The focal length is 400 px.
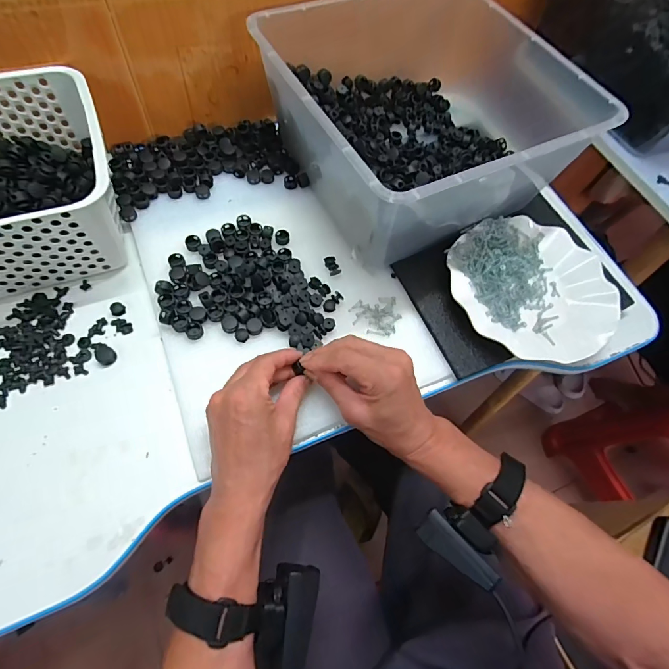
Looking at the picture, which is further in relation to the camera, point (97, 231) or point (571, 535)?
point (97, 231)

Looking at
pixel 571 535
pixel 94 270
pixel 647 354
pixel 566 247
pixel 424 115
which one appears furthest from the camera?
pixel 647 354

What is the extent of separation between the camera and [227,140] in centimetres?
50.9

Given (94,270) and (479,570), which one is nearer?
(479,570)

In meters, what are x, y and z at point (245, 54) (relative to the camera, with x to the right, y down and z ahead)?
(-0.109, -0.344, 0.480)

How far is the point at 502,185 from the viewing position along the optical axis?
0.48 meters

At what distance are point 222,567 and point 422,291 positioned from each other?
32.5cm

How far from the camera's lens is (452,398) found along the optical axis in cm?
112.1

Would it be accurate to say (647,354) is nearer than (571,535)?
No

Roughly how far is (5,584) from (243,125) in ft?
1.81

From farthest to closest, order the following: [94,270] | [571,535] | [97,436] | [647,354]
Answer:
[647,354]
[94,270]
[97,436]
[571,535]

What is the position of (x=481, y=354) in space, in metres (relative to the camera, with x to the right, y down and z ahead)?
(0.155, 0.021, 0.422)

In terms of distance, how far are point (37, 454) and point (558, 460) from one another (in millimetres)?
1116

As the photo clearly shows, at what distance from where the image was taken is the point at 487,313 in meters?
0.43

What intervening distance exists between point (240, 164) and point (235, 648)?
19.19 inches

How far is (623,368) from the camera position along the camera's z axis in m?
1.15

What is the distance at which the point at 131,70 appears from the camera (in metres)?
0.45

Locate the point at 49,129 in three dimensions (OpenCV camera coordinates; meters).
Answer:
(-0.330, -0.238, 0.454)

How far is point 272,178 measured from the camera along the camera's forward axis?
507mm

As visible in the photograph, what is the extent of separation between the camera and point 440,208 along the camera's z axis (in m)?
0.45

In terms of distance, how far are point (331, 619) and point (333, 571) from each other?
0.04 metres

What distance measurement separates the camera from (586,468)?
0.95m

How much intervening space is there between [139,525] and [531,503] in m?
0.33
